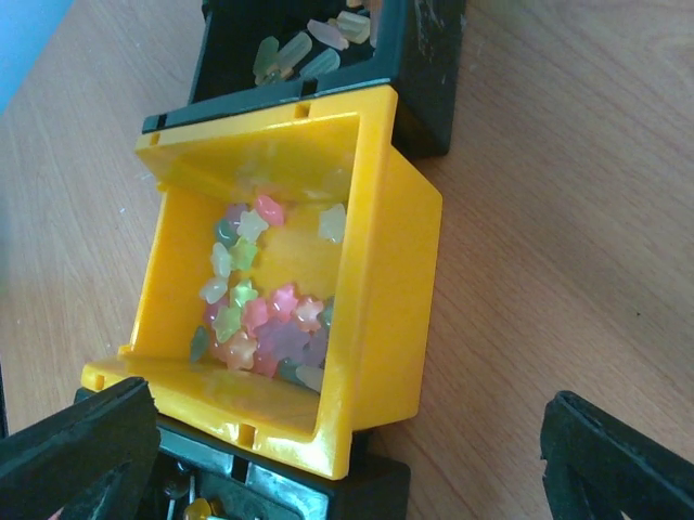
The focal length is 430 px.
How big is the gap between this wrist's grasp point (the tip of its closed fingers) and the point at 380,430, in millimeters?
108

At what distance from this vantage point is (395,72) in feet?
0.447

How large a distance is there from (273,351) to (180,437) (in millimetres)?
77

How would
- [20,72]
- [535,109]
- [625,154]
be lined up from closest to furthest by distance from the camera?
1. [625,154]
2. [535,109]
3. [20,72]

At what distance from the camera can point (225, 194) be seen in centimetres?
25.0

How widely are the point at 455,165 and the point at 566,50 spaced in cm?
6.8

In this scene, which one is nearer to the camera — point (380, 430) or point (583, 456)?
point (583, 456)

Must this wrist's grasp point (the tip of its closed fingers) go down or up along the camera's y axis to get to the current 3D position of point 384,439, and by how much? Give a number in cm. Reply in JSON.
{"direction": "down", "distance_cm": 4.7}

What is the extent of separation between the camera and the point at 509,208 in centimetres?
18.5

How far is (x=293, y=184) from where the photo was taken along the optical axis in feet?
0.702

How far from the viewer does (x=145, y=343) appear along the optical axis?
0.233 meters

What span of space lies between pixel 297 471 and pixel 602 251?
0.444 feet

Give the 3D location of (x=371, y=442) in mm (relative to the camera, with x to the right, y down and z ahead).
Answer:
(11, 84, 194)

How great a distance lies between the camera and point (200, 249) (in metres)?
0.256

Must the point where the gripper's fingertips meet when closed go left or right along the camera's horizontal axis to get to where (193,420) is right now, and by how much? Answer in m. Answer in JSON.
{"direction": "left", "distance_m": 0.056}

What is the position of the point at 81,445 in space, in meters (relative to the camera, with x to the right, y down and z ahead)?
(-0.043, 0.030, 0.068)

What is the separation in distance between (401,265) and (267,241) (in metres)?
0.110

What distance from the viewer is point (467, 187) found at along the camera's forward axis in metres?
0.197

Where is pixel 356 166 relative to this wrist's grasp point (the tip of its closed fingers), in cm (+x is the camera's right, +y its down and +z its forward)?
(0.2, -6.3, 4.0)

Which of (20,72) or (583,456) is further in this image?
(20,72)

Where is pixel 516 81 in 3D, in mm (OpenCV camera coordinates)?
(78, -82, 196)

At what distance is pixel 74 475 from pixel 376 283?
0.100 metres

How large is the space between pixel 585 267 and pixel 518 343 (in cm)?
3.9

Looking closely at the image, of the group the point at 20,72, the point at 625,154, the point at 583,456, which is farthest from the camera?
the point at 20,72

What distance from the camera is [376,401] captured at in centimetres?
15.1

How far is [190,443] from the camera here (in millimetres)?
144
